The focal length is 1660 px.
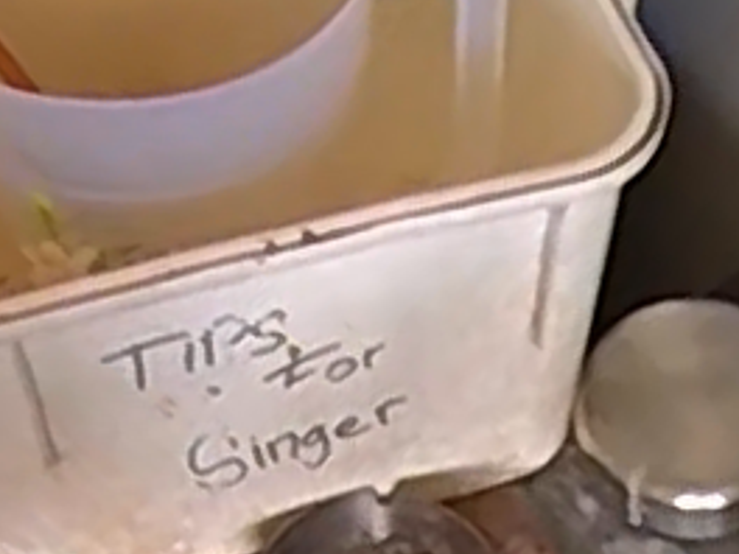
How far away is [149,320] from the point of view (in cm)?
53.6

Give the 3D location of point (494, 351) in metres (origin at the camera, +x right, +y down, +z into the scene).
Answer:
(0.046, 0.028, 0.618)

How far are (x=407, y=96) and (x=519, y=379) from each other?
0.385 ft

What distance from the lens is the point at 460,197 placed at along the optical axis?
53.6 cm

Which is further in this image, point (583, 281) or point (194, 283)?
point (583, 281)

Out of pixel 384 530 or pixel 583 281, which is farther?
pixel 384 530

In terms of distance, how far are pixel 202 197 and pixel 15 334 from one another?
0.088 m

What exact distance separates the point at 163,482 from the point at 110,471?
2.3cm

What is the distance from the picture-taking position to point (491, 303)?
59.2 centimetres

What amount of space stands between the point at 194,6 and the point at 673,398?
0.250 metres

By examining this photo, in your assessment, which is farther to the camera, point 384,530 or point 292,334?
point 384,530

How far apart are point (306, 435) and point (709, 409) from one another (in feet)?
0.569

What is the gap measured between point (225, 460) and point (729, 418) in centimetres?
21.0

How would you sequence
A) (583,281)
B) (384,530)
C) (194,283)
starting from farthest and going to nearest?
1. (384,530)
2. (583,281)
3. (194,283)

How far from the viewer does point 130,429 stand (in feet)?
1.908

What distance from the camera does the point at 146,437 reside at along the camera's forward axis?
0.590 m

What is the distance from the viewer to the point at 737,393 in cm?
67.9

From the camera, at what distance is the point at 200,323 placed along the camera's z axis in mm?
546

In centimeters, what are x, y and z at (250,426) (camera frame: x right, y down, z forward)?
(-4.4, 5.5, 60.4)

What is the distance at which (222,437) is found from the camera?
0.603m

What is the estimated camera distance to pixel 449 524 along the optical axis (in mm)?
678

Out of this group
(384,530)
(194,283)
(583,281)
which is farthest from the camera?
(384,530)

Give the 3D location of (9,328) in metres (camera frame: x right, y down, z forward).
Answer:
(-0.110, 0.016, 0.508)
